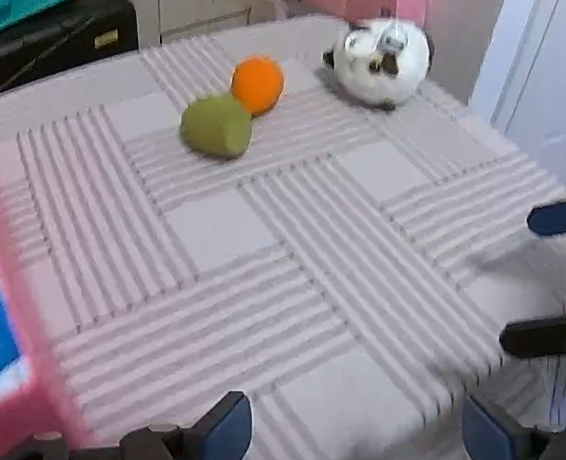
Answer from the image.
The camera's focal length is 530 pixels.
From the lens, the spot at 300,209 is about 0.333 m away.
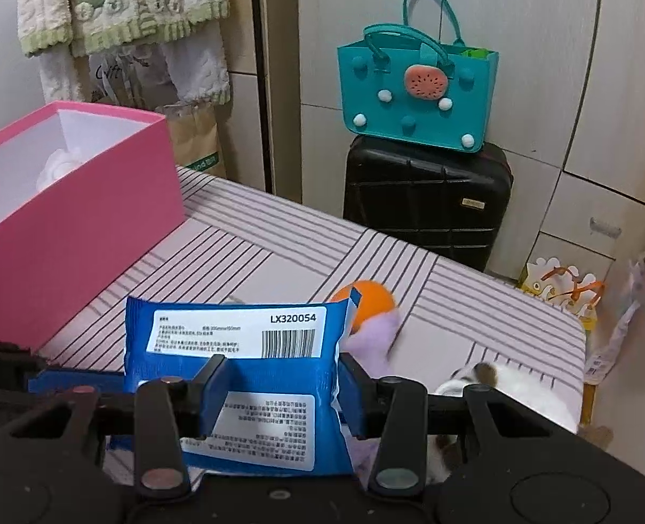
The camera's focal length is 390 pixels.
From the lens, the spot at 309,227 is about 0.371 m away.
